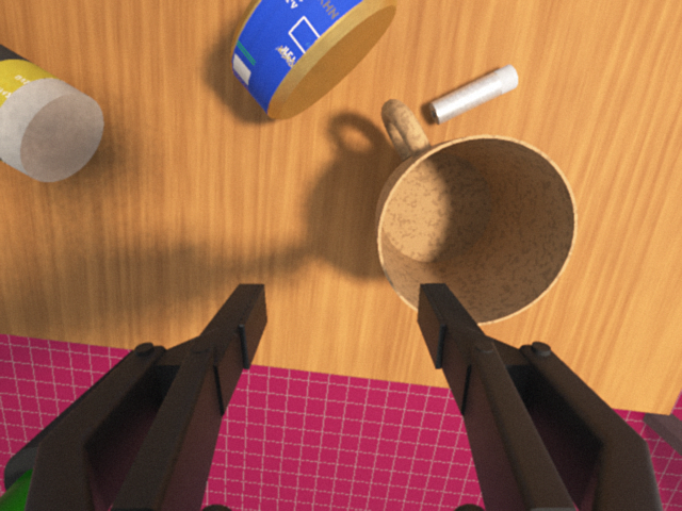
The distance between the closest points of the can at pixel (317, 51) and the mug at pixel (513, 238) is 29 mm.
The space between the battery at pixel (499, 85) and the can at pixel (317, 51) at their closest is 47 mm.
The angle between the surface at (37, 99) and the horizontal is 43 degrees.
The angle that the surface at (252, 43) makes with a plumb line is 55 degrees.
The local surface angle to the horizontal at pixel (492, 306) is 89 degrees.
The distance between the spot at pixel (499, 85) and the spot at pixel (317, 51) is 122 mm.
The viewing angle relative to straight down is 16 degrees.
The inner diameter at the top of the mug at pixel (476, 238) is 88 mm.
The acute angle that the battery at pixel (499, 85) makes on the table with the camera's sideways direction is 25 degrees.
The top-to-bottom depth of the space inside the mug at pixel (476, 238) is 83 mm.
